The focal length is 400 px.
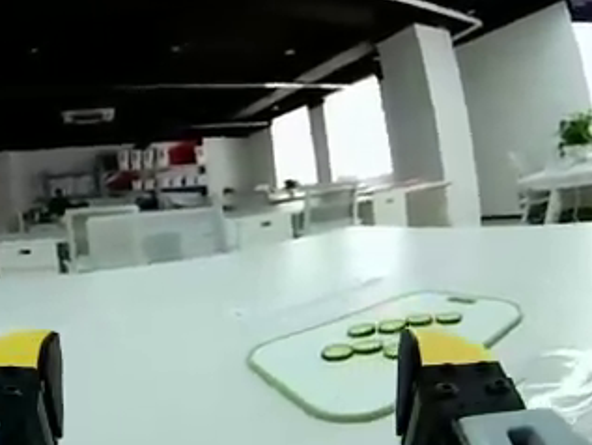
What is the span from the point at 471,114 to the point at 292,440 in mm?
5599

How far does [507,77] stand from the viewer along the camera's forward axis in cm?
442.1

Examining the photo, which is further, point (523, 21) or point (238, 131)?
point (238, 131)

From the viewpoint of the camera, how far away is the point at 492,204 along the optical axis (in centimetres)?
497.0

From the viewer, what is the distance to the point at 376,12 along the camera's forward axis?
12.759ft

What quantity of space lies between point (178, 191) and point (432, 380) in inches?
215.68

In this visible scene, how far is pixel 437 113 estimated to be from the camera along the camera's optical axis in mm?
4222

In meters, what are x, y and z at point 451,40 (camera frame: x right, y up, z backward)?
(2.106, 2.208, -4.453)

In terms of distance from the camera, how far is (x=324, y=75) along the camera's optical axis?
215.92 inches

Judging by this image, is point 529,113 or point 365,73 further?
point 365,73

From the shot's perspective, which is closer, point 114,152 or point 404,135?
point 404,135

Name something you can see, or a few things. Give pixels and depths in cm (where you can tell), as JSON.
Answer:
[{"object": "white table", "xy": [180, 303], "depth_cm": 65.9}, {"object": "clear petri dish", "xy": [574, 380]}, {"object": "pale cutting board", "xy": [294, 365], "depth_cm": 38.5}]

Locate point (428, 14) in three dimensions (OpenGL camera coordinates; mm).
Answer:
(1675, 2337, -4027)

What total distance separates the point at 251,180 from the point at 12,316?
5.200 metres

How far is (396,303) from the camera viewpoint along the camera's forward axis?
1.758 feet

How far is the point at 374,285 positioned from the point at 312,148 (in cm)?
528.0

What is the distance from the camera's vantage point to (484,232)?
89.6 cm

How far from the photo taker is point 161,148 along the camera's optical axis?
5.226 meters
